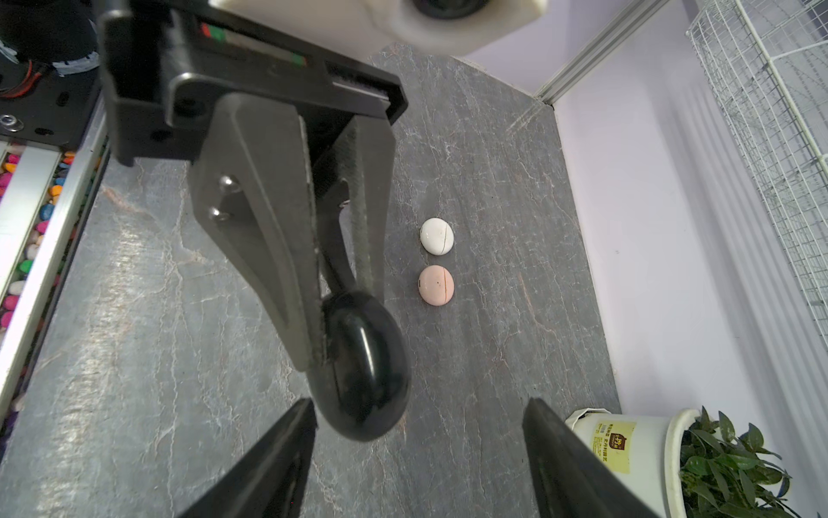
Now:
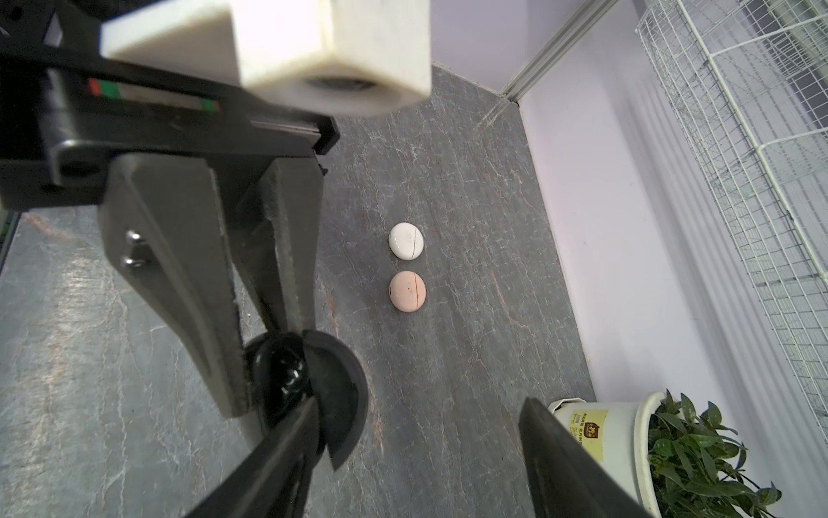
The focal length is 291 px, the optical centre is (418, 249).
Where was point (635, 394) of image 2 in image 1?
[665, 410]
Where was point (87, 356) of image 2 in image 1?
[148, 319]
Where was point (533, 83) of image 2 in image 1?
[570, 86]
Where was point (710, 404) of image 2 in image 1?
[751, 426]
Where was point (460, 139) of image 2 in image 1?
[494, 139]
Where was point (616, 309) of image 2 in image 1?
[648, 321]
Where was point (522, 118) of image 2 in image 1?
[557, 121]
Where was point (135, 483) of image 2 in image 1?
[183, 439]
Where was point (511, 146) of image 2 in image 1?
[544, 149]
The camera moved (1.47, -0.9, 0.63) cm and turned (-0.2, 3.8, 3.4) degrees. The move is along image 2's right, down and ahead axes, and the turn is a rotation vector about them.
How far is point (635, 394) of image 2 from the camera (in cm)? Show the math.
Match in image 1: (665, 410)
Lens distortion: small, but non-square pixels can throw off triangulation
Estimated depth: about 48.8 cm
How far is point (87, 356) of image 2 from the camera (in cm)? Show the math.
Match in image 1: (148, 319)
Lens distortion: small
Corrected for the turn = (148, 319) rotated by (0.2, -3.8, -3.4) degrees = (115, 340)
Shift in x = 115 - 87 = 28 px
Pixels from centre = 115 - 418 = -303 px
Depth = (focal length * move right - pixels from centre * move ahead) / shift = (291 * 1.47 - (-303) * 0.63) / 28 = (427.77 - (-190.89)) / 28 = 618.66 / 28 = 22.1 cm
